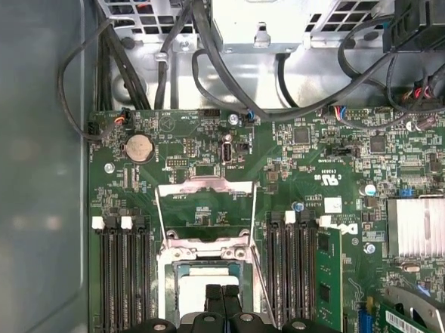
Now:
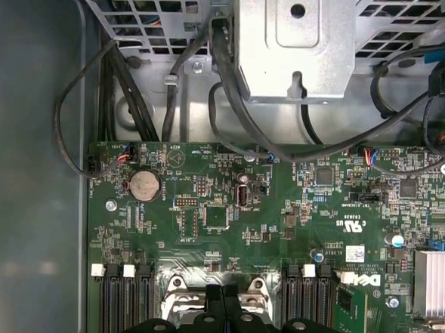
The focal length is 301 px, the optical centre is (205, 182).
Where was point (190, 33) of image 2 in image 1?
[175, 10]
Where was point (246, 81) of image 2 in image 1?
[219, 31]
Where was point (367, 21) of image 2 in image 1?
out of view
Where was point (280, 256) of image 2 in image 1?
[265, 209]
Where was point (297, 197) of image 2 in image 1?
[277, 155]
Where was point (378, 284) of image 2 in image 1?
[355, 232]
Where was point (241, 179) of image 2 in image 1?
[225, 137]
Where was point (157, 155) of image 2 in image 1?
[150, 121]
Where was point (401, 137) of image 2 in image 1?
[370, 102]
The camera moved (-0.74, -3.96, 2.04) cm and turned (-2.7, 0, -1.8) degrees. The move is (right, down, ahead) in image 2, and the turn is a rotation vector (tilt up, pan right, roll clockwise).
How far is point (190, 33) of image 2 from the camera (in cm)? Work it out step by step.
Match in image 1: (175, 10)
Lens distortion: small
Without the rotation = (175, 10) rotated by (2.7, 0, 1.8) degrees = (180, -10)
Disparity in y = -10 - 33 = -43 px
Pixels from centre = -10 - 182 = -192 px
Depth = (focal length * move down - pixels from centre * move ahead) / disparity = (301 * (-3.96) - (-192) * 2.04) / (-43) = (-1191.96 - (-391.68)) / (-43) = -800.28 / (-43) = 18.6 cm
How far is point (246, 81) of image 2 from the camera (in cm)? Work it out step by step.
Match in image 1: (219, 31)
Lens distortion: small
Without the rotation = (219, 31) rotated by (2.7, 0, 1.8) degrees = (224, 13)
Disparity in y = 13 - 81 = -68 px
Pixels from centre = 13 - 182 = -169 px
Depth = (focal length * move down - pixels from centre * move ahead) / disparity = (301 * (-3.96) - (-169) * 2.04) / (-68) = (-1191.96 - (-344.76)) / (-68) = -847.2 / (-68) = 12.5 cm
